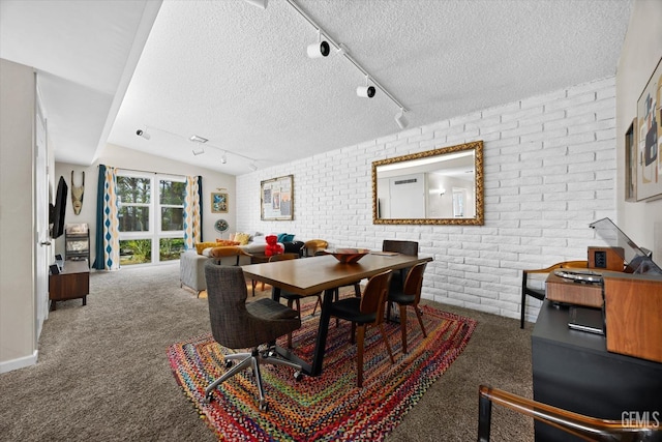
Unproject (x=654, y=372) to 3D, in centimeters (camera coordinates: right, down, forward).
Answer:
(89, 41, 71)

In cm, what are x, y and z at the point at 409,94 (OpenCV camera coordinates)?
(88, -142, 294)

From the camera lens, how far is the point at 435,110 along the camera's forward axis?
3191 mm

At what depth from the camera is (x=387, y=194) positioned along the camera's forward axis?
4.06 metres

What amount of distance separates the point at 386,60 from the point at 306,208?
11.3 feet

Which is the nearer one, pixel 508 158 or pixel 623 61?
pixel 623 61

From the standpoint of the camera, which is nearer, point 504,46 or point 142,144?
point 504,46

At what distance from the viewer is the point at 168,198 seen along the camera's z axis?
7.00m

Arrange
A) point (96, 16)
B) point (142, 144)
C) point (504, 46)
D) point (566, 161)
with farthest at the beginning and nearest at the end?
point (142, 144)
point (566, 161)
point (504, 46)
point (96, 16)

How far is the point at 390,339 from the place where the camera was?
96.5 inches

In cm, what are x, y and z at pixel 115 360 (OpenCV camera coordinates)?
(-176, 114, 213)

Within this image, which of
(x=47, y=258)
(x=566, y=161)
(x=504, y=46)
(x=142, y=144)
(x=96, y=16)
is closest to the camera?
(x=96, y=16)

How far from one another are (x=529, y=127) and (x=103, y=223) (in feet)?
26.6

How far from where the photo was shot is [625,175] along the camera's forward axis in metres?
1.93

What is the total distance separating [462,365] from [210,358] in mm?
1996

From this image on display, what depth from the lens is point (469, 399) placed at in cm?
164

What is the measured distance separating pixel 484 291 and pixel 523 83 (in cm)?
226

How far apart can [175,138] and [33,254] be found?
3772 mm

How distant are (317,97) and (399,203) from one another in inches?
74.0

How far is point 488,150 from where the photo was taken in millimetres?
3088

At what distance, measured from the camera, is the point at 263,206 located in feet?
22.0

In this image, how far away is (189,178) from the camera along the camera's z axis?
716 centimetres

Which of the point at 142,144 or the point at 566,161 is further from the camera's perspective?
the point at 142,144
